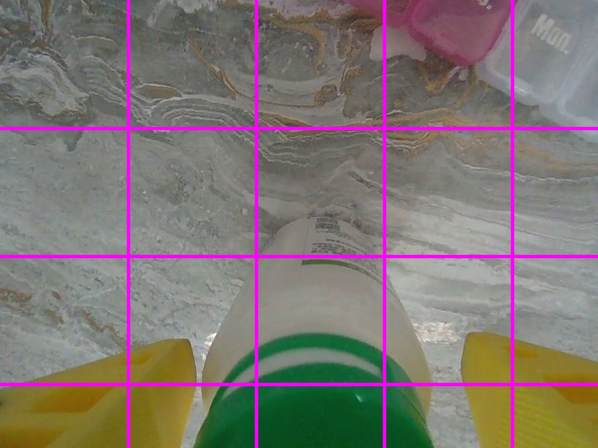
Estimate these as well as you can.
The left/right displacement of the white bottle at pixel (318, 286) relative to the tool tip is 0.002 m to the left.
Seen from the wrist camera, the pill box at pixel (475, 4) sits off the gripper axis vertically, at 0.077 m up.
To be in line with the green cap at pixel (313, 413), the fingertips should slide 0.003 m to the left.
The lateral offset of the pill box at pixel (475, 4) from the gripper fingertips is 0.048 m to the right.
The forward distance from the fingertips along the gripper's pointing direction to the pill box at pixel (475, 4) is 0.074 m.
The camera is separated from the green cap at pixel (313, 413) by 0.056 m.
